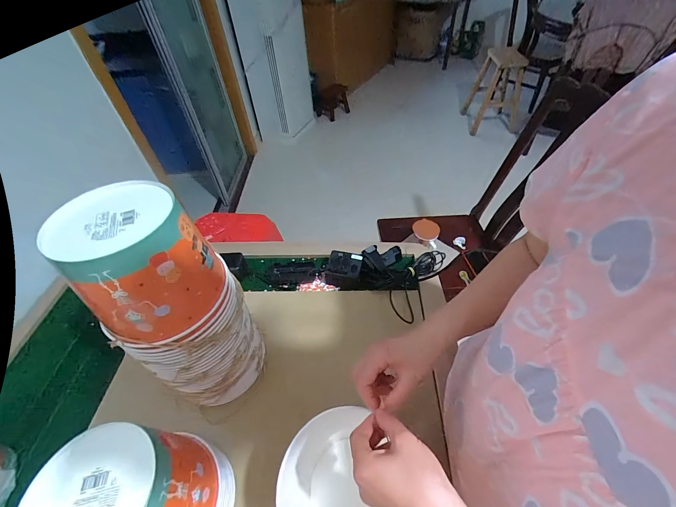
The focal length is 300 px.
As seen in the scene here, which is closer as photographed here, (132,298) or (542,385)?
(542,385)

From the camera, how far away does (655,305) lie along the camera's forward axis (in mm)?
181

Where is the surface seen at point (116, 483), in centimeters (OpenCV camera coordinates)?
(-22.5, 23.4, 31.1)

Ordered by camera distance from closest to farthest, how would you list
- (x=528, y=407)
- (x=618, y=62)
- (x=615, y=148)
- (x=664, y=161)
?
(x=664, y=161) → (x=615, y=148) → (x=528, y=407) → (x=618, y=62)

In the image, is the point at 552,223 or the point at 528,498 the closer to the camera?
the point at 528,498

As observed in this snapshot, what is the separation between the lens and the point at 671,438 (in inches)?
6.40

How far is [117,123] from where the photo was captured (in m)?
1.118

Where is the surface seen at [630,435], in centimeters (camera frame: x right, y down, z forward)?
(17.3, 10.8, 18.0)

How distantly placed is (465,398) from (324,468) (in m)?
0.243

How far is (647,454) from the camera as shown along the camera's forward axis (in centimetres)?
17.1

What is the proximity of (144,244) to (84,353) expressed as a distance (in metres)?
0.480

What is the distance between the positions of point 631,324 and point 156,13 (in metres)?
2.356

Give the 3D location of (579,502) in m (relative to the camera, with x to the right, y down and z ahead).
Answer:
(0.159, 0.165, 0.201)

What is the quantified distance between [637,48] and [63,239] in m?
2.617

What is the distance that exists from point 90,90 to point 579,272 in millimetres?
1441

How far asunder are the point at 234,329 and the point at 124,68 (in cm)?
246.1

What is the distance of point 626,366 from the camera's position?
187 mm

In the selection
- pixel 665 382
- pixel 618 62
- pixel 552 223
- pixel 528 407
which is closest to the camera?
pixel 665 382

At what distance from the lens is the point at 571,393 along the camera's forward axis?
21.9cm

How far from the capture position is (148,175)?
52.79 inches

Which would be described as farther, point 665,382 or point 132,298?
point 132,298

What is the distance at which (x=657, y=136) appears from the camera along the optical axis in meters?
0.202

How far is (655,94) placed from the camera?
0.681 feet
